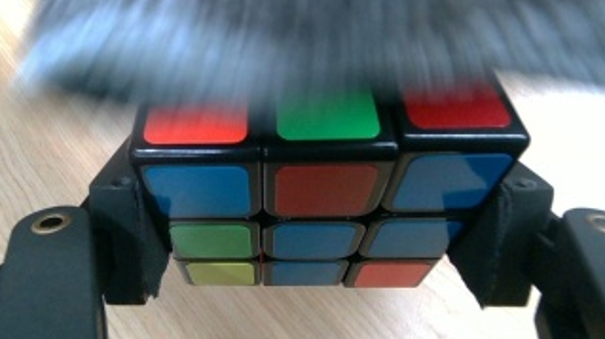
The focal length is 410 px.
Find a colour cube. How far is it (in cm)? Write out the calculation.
Location: (325, 196)
Endpoints: (153, 202), (498, 182)
Size in pixels = √((498 - 153)² + (202 - 182)²) = 346 px
Physical size ≈ 6.0 cm
Distance from the camera = focal length × physical size / size in pixels = 410 × 6.0 / 346 = 7.1 cm
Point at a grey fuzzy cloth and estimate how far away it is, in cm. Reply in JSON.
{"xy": [385, 12], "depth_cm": 6.1}
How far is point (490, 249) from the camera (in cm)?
7.4
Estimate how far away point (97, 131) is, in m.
0.18
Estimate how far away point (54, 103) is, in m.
0.19
